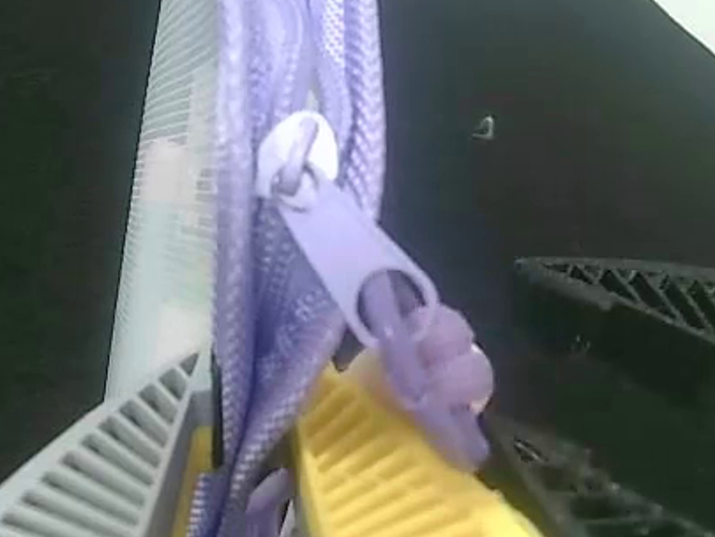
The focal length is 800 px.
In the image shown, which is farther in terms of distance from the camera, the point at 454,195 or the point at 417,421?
the point at 454,195

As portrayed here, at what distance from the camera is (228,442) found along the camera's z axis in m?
0.116

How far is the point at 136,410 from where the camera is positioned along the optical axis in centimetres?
10.8

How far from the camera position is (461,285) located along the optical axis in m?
0.390

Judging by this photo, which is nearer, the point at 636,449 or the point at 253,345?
the point at 253,345

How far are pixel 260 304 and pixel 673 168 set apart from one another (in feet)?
1.520

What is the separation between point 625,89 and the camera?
56.7cm

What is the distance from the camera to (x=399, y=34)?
52.1 cm

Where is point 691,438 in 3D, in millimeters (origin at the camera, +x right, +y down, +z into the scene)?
(149, 76, 376)

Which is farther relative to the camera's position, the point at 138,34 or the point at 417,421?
the point at 138,34

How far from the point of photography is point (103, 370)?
30.0 centimetres

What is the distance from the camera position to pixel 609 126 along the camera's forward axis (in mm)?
530

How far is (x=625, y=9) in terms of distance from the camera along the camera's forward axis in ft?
2.144

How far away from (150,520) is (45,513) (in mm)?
12

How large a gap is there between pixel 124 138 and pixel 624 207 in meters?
0.285

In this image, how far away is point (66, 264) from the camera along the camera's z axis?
0.324m

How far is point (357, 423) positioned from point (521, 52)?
19.31 inches

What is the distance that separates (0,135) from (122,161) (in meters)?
0.055

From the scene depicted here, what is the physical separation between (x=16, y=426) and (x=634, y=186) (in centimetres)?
37.3

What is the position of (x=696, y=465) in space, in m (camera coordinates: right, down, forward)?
(0.148, 0.086, 0.366)

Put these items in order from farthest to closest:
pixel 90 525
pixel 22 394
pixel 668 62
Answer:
pixel 668 62
pixel 22 394
pixel 90 525

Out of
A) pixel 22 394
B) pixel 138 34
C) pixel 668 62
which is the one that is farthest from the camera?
pixel 668 62

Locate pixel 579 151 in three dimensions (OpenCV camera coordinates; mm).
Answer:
(136, -72, 500)
